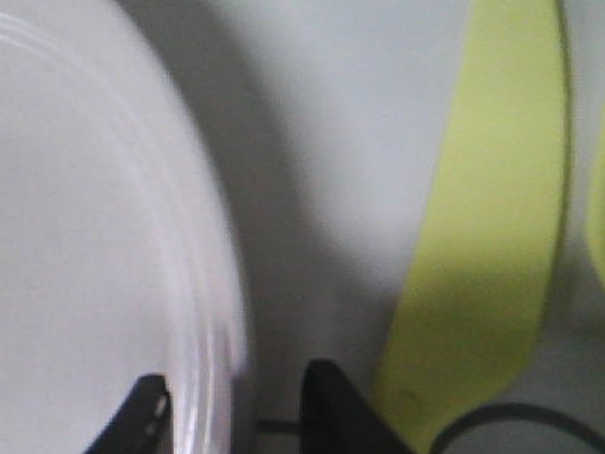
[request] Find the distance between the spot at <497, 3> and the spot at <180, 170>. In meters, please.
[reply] 0.067m
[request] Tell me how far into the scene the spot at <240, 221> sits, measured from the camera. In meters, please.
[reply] 0.144m
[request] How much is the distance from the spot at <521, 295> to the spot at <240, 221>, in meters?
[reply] 0.053m
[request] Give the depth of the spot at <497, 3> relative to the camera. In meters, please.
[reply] 0.126m
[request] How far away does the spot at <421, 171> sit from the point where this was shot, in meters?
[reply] 0.132m
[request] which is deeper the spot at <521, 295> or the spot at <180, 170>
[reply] the spot at <180, 170>
